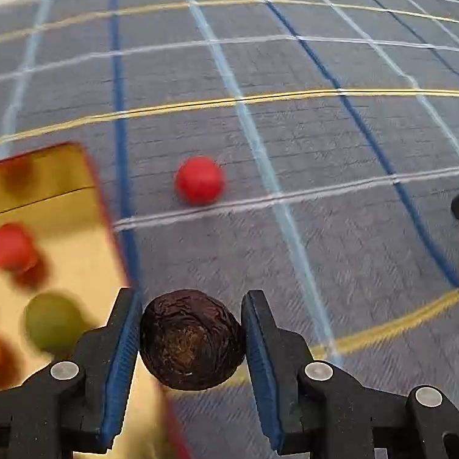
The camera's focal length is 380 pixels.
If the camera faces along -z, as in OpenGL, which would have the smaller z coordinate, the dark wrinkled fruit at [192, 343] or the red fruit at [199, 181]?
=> the red fruit
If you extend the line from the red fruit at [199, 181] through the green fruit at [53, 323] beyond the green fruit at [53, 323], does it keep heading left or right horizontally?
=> left
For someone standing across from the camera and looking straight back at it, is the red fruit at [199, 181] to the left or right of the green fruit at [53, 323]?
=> left
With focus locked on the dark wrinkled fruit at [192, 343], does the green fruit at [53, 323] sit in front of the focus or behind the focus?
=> behind the focus
